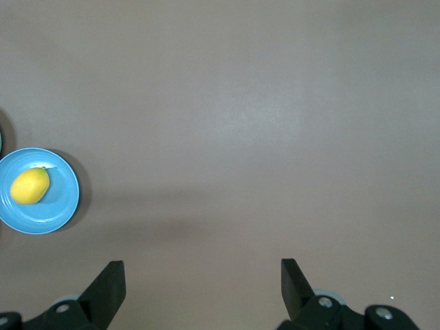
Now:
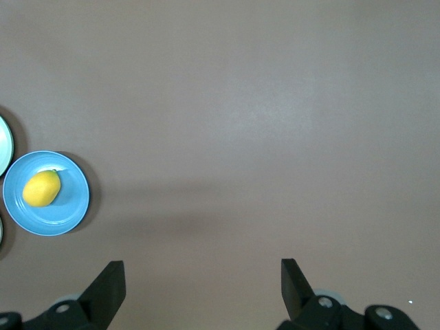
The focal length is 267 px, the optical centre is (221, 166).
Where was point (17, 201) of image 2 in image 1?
[3, 198]
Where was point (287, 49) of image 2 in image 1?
[277, 53]
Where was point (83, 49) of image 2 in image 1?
[76, 47]
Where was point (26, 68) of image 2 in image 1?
[16, 64]
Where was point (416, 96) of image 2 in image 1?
[397, 101]
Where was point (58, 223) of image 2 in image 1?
[46, 222]
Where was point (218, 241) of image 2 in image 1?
[207, 240]
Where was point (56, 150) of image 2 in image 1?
[46, 148]
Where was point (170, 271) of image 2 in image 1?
[159, 270]
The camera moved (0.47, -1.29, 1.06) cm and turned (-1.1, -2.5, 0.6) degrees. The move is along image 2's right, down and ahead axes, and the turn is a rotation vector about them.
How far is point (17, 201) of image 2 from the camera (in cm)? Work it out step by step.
Same point in image 1: (3, 198)
Lens distortion: small
Corrected for the turn = (3, 198) rotated by (1.1, 2.5, -0.6) degrees = (22, 194)
Disparity in y = 194 - 201 = -7 px, too small to triangulate
Depth: about 60.3 cm
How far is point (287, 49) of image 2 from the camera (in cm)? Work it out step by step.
Same point in image 1: (277, 53)
Lens distortion: small
Corrected for the turn = (277, 53) rotated by (1.1, 2.5, -0.6) degrees = (289, 45)
Disparity in y = 45 - 49 = -4 px, too small to triangulate
Depth: about 58.2 cm
